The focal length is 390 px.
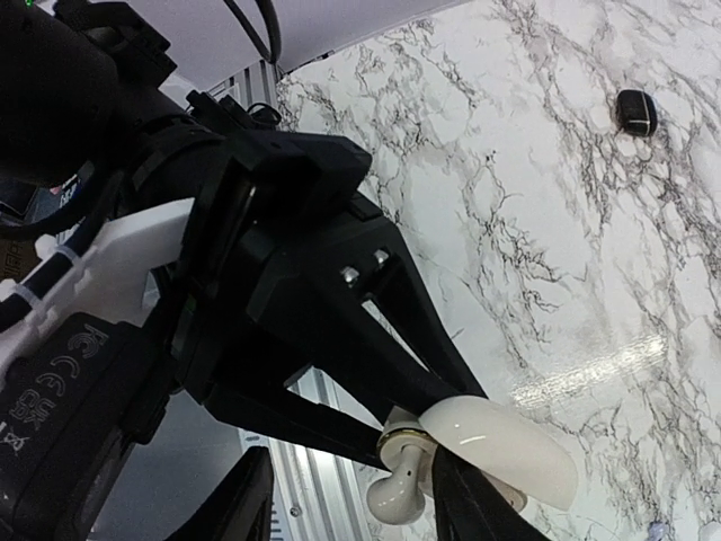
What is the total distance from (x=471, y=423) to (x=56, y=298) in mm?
97

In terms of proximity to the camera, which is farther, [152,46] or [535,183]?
[535,183]

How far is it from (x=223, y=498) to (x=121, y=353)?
0.04 metres

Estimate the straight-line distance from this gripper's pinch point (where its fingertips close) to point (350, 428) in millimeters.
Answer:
22

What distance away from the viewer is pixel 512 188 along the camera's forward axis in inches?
13.93

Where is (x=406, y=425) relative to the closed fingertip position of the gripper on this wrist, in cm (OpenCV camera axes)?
(1.5, -0.7, 1.0)

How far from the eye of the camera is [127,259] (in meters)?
0.09

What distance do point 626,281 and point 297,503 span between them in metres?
0.39

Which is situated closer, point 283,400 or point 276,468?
point 283,400

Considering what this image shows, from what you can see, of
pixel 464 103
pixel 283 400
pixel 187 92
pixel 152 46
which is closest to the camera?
pixel 283 400

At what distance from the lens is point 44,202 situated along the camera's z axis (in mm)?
1411

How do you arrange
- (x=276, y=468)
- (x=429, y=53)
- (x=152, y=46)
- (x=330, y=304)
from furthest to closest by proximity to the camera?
(x=429, y=53) → (x=276, y=468) → (x=152, y=46) → (x=330, y=304)

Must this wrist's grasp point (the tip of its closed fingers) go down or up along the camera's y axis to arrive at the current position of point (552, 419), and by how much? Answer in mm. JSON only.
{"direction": "down", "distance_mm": 78}

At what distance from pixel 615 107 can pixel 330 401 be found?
1.424 feet

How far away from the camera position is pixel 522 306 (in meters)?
0.32

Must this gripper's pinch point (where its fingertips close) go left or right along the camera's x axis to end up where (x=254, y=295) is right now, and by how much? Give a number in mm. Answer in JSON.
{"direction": "left", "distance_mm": 25}

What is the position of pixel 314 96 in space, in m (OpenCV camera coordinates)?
(-0.048, -0.228, 0.481)

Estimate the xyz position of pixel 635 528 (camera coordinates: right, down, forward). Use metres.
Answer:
(0.253, 0.231, 0.225)

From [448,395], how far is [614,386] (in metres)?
0.27

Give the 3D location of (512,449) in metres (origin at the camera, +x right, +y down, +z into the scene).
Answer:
(0.040, 0.045, 0.084)

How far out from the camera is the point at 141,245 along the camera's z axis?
3.43 inches

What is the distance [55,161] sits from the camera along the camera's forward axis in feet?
0.32

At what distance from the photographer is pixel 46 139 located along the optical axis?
8.9 cm

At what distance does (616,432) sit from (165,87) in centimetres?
50.6

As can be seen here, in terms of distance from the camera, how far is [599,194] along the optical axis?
1.045 feet

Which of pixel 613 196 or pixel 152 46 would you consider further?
pixel 613 196

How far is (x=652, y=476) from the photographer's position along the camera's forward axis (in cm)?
23.5
